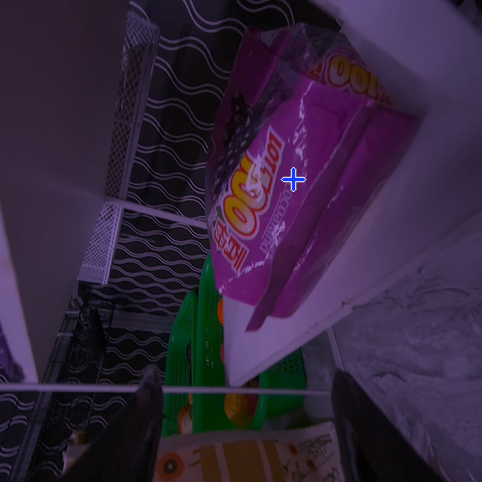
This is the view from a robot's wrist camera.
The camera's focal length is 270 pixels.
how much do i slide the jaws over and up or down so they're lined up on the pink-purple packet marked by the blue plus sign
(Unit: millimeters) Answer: 23 right, 52 up
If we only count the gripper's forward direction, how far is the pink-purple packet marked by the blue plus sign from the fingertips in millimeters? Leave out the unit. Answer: 61
